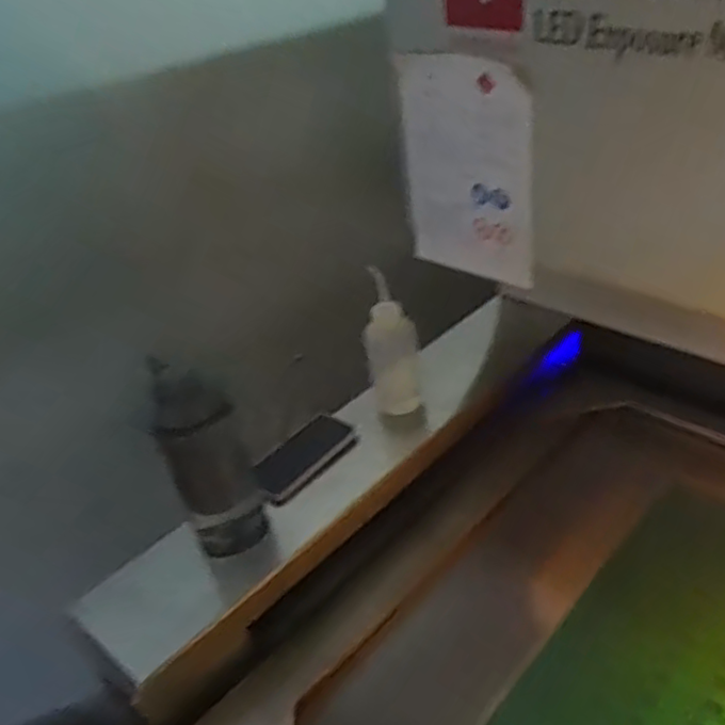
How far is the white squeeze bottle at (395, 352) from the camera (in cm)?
100.1
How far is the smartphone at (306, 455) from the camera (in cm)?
95.1
